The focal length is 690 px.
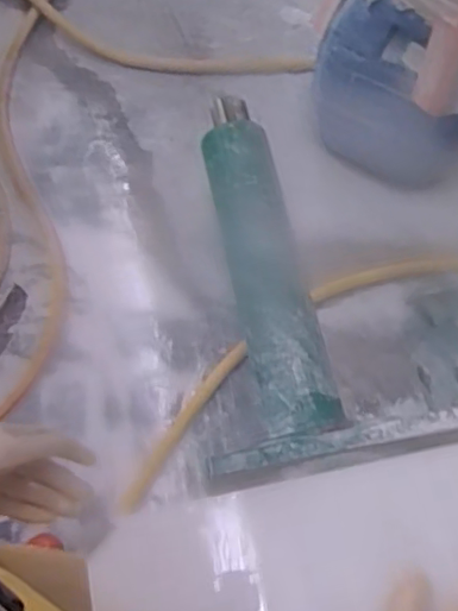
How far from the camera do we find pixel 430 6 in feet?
3.707

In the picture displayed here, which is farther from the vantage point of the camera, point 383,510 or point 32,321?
point 32,321

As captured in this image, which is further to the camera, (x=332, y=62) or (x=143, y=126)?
(x=143, y=126)

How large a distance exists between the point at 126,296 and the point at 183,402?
0.269 m

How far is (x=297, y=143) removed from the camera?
1.706 metres

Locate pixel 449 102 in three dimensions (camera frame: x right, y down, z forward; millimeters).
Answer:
(408, -377, 1269)

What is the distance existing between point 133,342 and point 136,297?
0.102 m

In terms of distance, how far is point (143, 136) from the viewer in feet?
5.337

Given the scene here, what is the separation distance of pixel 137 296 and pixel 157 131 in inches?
16.83

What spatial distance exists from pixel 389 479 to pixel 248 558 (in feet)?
0.458

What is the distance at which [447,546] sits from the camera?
585 mm

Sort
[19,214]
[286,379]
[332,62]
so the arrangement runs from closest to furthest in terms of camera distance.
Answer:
1. [286,379]
2. [332,62]
3. [19,214]

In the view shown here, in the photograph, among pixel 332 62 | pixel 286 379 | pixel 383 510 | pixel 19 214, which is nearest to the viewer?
pixel 383 510

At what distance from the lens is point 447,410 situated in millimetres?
673

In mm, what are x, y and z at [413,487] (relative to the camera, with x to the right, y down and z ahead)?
(160, 158, 598)

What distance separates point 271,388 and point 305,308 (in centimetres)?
9.7

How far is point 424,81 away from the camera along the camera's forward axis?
4.147 ft

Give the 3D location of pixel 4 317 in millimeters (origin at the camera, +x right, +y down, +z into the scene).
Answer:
(-465, 25, 1419)

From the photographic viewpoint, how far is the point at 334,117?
1.498 metres

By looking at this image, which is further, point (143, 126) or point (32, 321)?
point (143, 126)

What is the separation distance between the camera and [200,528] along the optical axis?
57.4cm

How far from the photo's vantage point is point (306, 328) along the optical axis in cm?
75.5

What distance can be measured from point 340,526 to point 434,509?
8.2 centimetres
